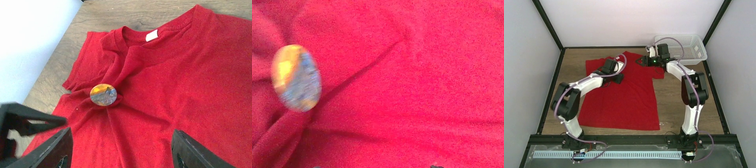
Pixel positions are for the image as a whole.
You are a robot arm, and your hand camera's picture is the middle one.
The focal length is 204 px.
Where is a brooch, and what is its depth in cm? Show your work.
Position in the image: (296, 77)
Edge pixels: (289, 44), (302, 111)
Apparent size = √((302 - 289)² + (111 - 44)²) = 68 px
Physical size ≈ 4.4 cm
Distance = focal length · physical size / apparent size = 204 · 4.4 / 68 = 13.2 cm
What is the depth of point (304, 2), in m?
0.213
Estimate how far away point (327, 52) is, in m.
0.198
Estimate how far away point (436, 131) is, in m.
0.185
